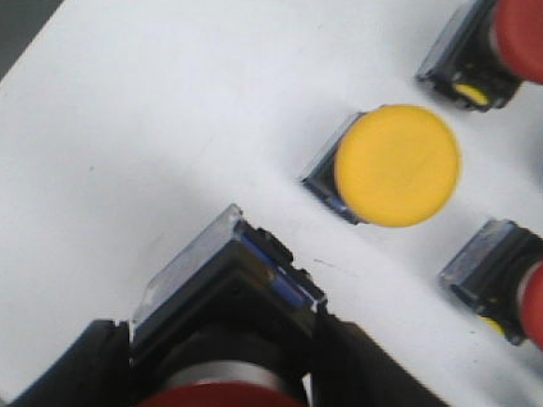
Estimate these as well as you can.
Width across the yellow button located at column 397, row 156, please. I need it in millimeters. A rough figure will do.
around 38 mm
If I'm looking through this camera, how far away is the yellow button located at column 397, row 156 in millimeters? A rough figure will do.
around 194 mm
